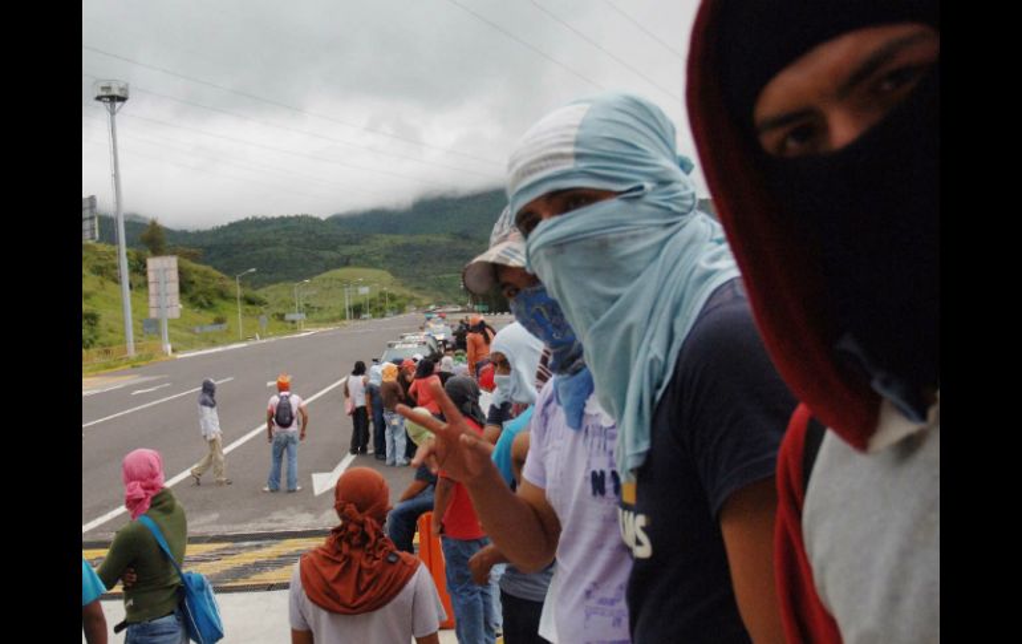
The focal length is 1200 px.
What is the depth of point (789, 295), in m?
1.286
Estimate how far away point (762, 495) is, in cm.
135.0
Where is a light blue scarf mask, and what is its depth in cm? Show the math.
Location: (620, 250)
Edges: (593, 98), (633, 478)
Size in pixels = √((633 - 593)² + (478 - 98)²) = 382 px
Physical size ≈ 44.4 cm
Distance = focal length · physical size / size in pixels = 1200 · 44.4 / 382 = 139.5 cm
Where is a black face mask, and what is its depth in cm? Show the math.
Location: (877, 243)
Edges: (870, 132), (912, 418)
Size in pixels = √((912 - 870)² + (418 - 132)²) = 289 px
Physical size ≈ 30.5 cm
Distance = focal length · physical size / size in pixels = 1200 · 30.5 / 289 = 126.6 cm
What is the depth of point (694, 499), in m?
1.378
